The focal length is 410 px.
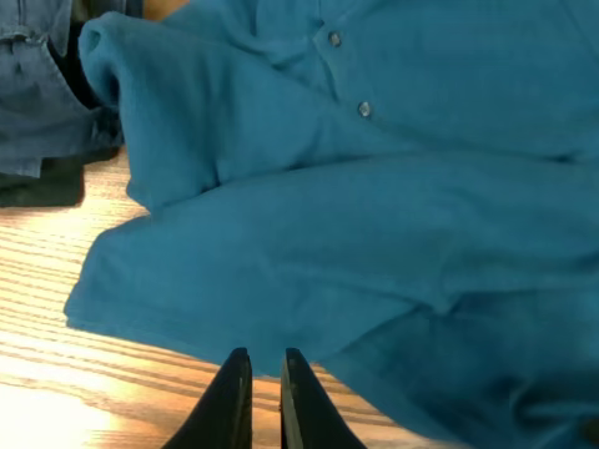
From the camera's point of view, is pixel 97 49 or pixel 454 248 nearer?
pixel 97 49

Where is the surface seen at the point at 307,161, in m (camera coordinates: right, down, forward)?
(0.006, -0.051, 0.332)

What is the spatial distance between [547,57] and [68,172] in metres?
0.419

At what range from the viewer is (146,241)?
29.3cm

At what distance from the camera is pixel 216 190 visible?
306 mm

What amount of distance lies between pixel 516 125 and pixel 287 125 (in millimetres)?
204

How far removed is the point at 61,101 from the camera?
0.686ft

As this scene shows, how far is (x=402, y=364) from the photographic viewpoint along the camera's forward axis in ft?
1.130

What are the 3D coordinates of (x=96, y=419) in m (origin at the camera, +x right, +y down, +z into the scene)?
(-0.161, 0.155, 0.307)

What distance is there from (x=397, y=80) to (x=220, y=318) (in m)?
0.246

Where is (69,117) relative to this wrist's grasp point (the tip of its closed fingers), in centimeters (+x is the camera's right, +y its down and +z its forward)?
(-12.6, -9.6, 13.0)

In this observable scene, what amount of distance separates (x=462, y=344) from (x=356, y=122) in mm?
208

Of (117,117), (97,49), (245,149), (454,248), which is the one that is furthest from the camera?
(454,248)

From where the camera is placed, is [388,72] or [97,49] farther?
[388,72]

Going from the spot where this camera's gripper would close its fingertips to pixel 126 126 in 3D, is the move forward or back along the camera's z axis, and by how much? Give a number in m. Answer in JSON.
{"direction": "forward", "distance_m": 0.164}

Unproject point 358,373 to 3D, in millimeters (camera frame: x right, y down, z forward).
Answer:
(48, 123, 337)

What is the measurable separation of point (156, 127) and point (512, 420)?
1.198ft

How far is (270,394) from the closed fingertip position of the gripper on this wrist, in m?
0.257

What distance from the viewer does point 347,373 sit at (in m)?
0.335

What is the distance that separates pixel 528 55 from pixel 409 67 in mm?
112

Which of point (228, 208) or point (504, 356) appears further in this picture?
point (504, 356)

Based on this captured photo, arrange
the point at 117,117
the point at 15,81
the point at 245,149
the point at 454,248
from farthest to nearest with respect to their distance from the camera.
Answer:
the point at 454,248 → the point at 245,149 → the point at 117,117 → the point at 15,81

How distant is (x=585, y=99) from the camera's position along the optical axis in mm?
379

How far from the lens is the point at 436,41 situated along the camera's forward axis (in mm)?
355

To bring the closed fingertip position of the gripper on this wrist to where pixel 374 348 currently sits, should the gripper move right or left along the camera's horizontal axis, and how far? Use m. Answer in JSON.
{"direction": "right", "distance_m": 0.070}

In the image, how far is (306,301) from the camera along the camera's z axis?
322 millimetres

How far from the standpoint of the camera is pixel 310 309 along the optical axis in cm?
32.3
